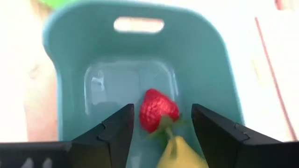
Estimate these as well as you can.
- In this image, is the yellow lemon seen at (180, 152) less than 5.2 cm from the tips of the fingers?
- Yes.
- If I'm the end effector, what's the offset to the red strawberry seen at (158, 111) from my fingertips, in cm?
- 0.5 cm left / 0.1 cm up / 0.2 cm back.
